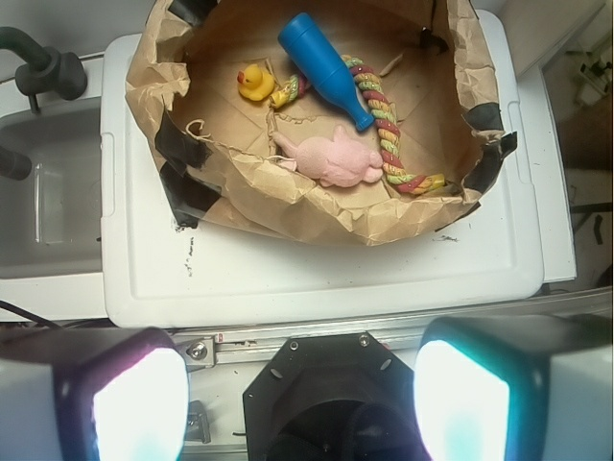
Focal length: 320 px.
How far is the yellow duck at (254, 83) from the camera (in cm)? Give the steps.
Physical size ≈ 3.6 cm
Endpoints: (238, 73), (270, 93)
Size in the image = √((270 − 238)² + (93 − 73)²) = 38 px
Depth = focal length × physical size ÷ size in the image = 320 × 3.6 ÷ 38 = 30.3 cm
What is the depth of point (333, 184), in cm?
28.6
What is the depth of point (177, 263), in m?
0.29
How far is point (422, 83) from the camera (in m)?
0.30
